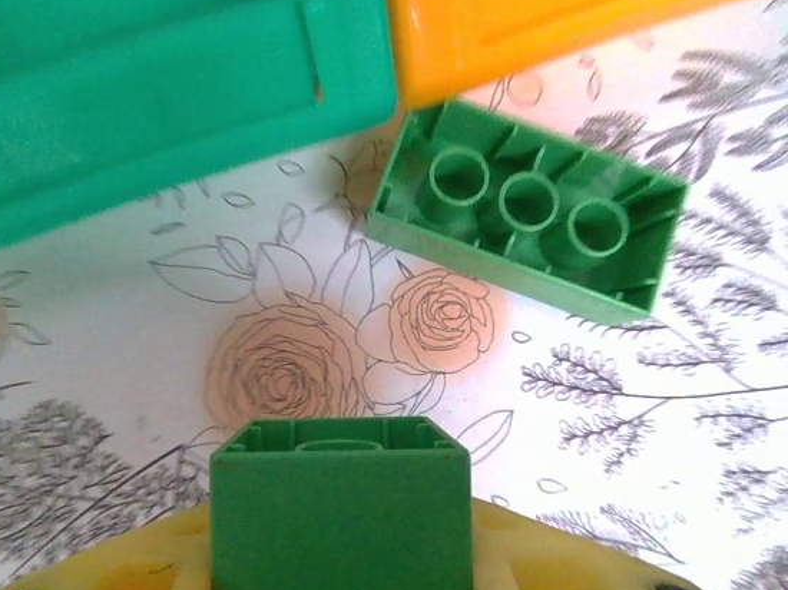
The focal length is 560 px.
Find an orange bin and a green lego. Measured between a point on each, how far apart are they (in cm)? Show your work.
Orange bin: at (464, 32), depth ~ 10.5 cm
Green lego: at (556, 221), depth ~ 12.7 cm
Gap across the image ~ 4.1 cm
Depth gap = 12.7 - 10.5 = 2.2 cm
Total distance = sqrt(gap across the image**2 + depth gap**2) = sqrt(4.1**2 + 2.2**2) = 4.7 cm
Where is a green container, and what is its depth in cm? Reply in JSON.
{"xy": [37, 103], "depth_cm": 9.8}
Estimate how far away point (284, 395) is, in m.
0.137
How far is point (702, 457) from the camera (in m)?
0.136
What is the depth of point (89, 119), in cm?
10.2
